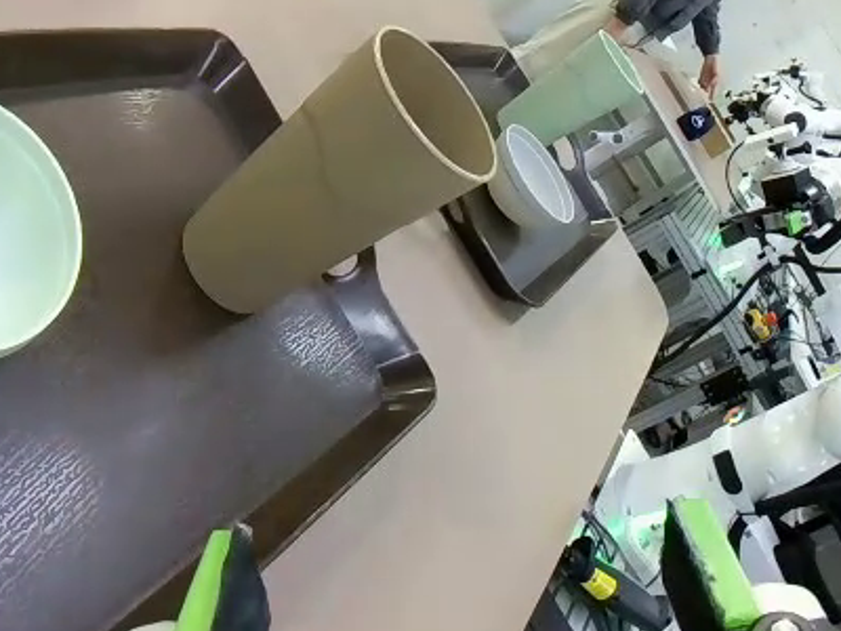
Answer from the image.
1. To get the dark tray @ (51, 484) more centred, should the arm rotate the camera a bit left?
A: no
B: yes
B: yes
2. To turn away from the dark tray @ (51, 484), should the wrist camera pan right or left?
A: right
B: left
A: right
